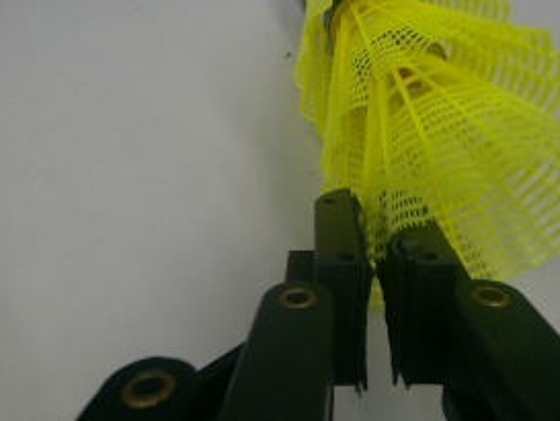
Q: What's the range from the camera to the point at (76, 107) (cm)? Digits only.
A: 13.9
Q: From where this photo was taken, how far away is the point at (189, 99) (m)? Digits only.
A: 0.145
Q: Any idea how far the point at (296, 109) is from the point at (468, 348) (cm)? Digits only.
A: 10.4
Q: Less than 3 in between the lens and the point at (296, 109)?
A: no
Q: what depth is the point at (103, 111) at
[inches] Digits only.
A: 5.5
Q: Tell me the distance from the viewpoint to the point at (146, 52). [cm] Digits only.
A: 15.2
